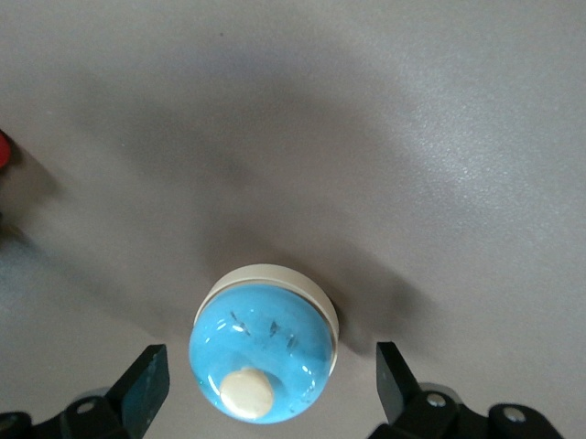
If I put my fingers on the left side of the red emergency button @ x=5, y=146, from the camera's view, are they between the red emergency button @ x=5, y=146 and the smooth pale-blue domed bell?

no

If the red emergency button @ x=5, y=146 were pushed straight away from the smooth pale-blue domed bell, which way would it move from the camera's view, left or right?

left

